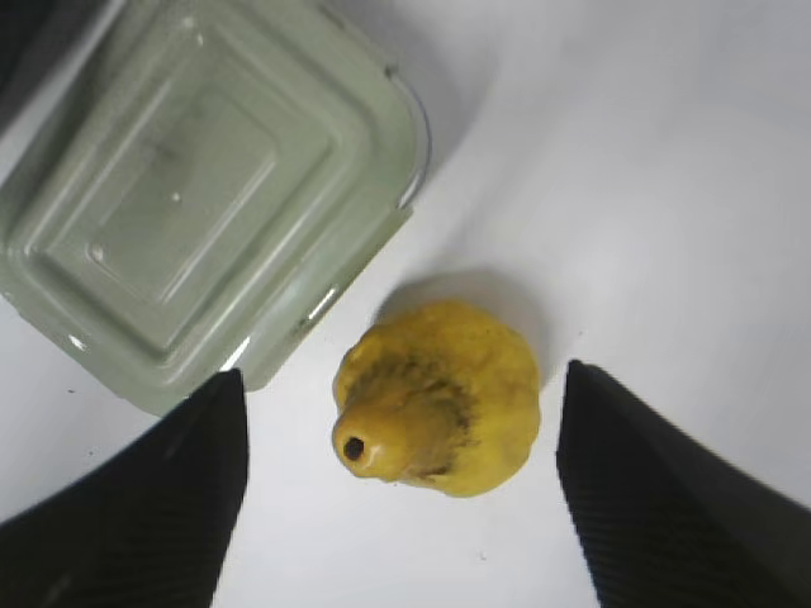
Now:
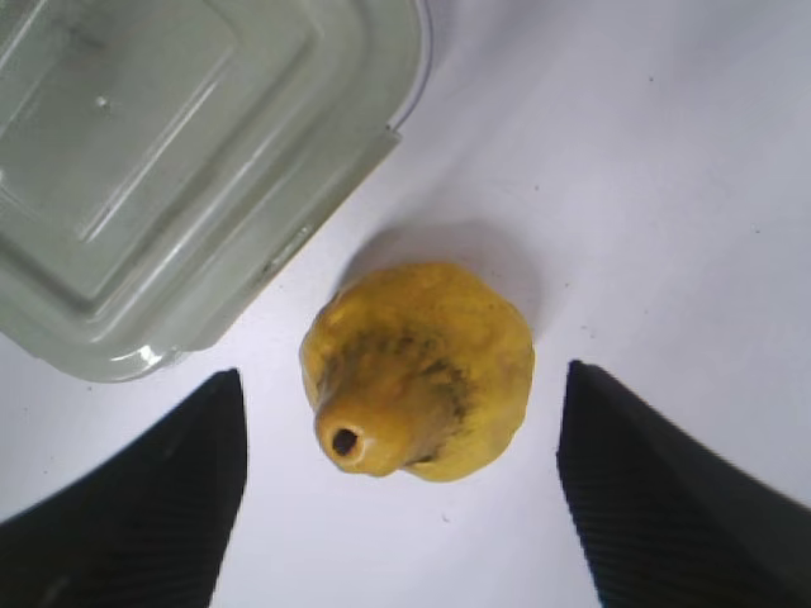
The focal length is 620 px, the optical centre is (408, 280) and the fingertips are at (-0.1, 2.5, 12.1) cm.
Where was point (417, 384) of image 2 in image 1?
[419, 399]
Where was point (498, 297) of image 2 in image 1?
[497, 324]
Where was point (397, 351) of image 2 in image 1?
[403, 374]
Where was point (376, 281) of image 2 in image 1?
[391, 321]
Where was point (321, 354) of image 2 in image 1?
[344, 385]
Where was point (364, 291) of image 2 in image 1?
[380, 330]
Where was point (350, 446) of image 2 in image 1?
[359, 452]
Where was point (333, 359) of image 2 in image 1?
[353, 387]
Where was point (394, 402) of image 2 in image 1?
[395, 412]
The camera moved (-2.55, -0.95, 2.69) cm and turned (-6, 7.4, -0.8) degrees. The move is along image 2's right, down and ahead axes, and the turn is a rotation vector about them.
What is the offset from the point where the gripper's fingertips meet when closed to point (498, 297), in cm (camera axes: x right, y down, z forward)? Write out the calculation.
Match in image 1: (497, 324)
Lens distortion: small
Without the rotation = (497, 324) rotated by (6, -7.4, 0.8) degrees = (416, 259)
Shift in x = 416 - 498 = -82 px
Pixels from centre = 416 - 408 = 8 px
Depth = (focal length * move right - pixels from centre * move ahead) / shift = (620 * (-2.55) - 8 * 2.69) / (-82) = (-1581 - 21.52) / (-82) = -1602.52 / (-82) = 19.5 cm
Right of the camera = (x - centre x) * depth / focal length = (498 - 408) * 19.5 / 620 = 2.8 cm
Down from the camera = (y - centre y) * depth / focal length = (297 - 280) * 19.5 / 620 = 0.5 cm
Offset = (right, down, depth) - fingertips = (2.8, 0.5, 19.5) - (-0.1, 2.5, 12.1) = (2.9, -2.0, 7.4) cm
Would closing now pinch that exact spot? no
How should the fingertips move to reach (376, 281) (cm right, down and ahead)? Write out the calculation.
Match in image 1: (391, 321)
Lens distortion: small
Without the rotation = (391, 321) rotated by (6, -7.4, 0.8) degrees = (310, 255)
Shift in x = 310 - 376 = -66 px
Pixels from centre = 310 - 408 = -98 px
Depth = (focal length * move right - pixels from centre * move ahead) / shift = (620 * (-2.55) - (-98) * 2.69) / (-66) = (-1581 - (-263.62)) / (-66) = -1317.38 / (-66) = 20.0 cm
Right of the camera = (x - centre x) * depth / focal length = (376 - 408) * 20.0 / 620 = -1.0 cm
Down from the camera = (y - centre y) * depth / focal length = (281 - 280) * 20.0 / 620 = 0.0 cm
Offset = (right, down, depth) - fingertips = (-1.0, 0.0, 20.0) - (-0.1, 2.5, 12.1) = (-0.9, -2.5, 7.9) cm
Would closing now pinch that exact spot? no
